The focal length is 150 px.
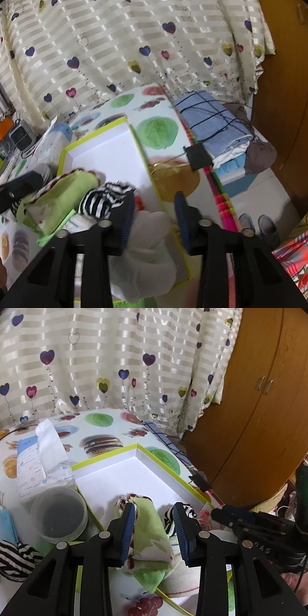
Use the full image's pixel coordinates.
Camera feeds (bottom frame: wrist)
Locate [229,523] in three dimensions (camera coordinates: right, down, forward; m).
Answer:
(0.094, 0.075, 0.152)

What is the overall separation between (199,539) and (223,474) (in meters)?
0.963

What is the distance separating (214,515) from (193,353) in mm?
833

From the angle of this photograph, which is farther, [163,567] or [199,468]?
[199,468]

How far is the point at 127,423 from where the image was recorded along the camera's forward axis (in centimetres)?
42.3

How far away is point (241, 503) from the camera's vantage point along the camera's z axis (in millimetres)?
833

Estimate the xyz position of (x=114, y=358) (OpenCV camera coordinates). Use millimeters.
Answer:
(-158, -421, 464)

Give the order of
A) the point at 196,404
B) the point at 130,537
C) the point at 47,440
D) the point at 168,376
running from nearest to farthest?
the point at 130,537 → the point at 47,440 → the point at 168,376 → the point at 196,404

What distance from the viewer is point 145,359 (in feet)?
1.849

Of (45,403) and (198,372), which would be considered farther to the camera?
(198,372)

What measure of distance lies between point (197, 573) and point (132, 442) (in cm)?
30.8

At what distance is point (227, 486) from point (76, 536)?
99.2cm

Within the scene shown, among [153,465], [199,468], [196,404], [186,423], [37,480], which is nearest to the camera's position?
[37,480]

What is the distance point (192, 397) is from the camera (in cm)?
82.2

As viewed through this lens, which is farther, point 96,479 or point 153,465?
point 153,465

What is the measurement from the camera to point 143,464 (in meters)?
0.303

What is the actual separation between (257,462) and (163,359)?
764 millimetres

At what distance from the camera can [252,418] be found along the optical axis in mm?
676

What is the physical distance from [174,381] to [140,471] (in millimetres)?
661

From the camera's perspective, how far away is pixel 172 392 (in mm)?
769

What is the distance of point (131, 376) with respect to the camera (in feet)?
1.854

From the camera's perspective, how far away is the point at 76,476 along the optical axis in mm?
225

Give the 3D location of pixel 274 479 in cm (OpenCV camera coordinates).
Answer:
(69.6, 9.1, 62.2)
